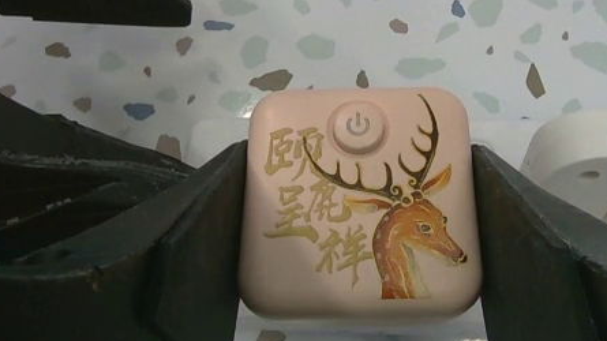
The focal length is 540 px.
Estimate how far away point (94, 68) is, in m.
0.269
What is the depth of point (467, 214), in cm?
12.4
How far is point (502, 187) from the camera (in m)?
0.113
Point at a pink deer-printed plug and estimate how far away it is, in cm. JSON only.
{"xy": [362, 235], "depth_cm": 12.2}
